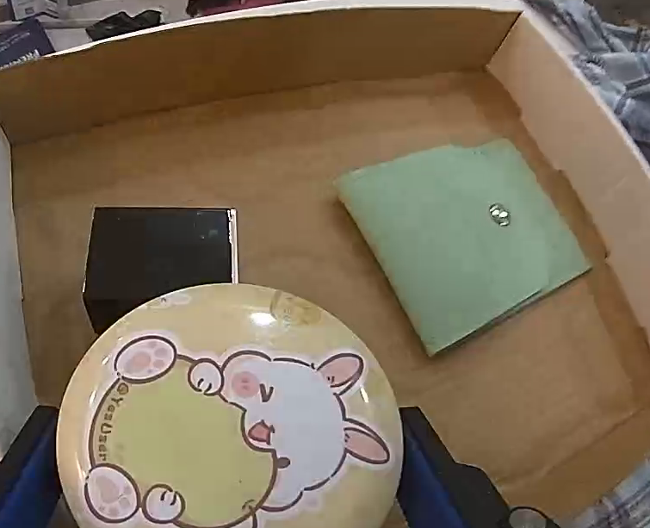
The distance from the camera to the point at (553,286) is 0.20 metres.
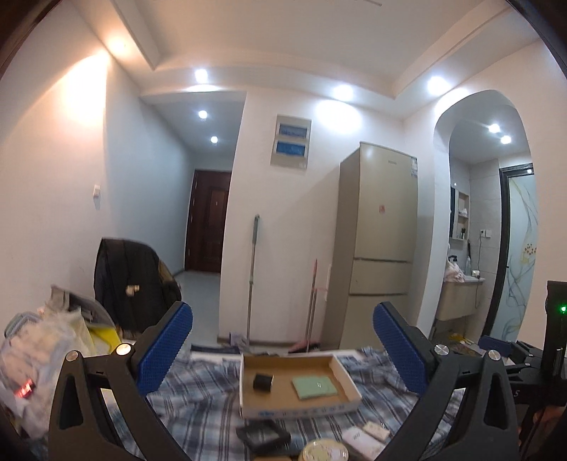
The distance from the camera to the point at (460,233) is 2.07 metres.
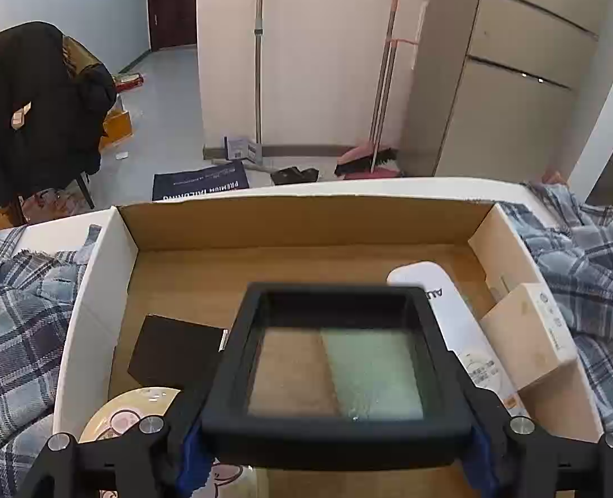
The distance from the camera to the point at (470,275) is 0.21 metres.
